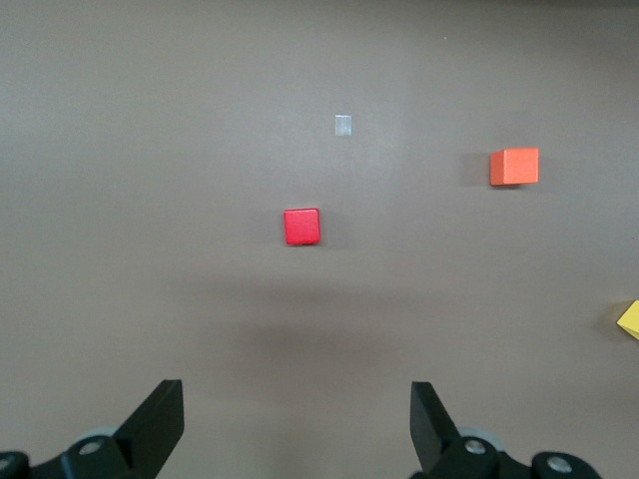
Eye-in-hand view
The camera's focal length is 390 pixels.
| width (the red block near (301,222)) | 1.9 inches |
